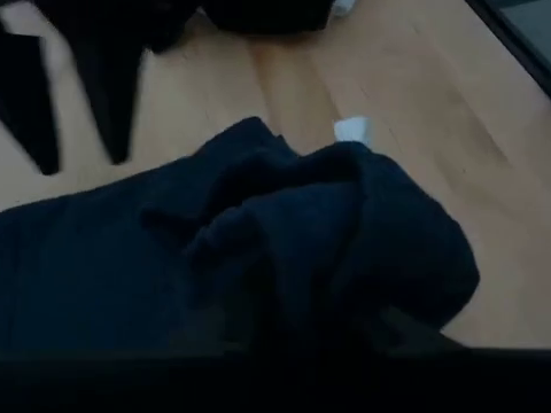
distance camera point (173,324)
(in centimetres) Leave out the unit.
21.1
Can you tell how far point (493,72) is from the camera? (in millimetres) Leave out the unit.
303
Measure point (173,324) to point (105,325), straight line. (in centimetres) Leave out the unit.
4.4
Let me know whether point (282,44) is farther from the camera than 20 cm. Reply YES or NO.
YES
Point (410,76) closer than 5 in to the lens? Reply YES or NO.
NO
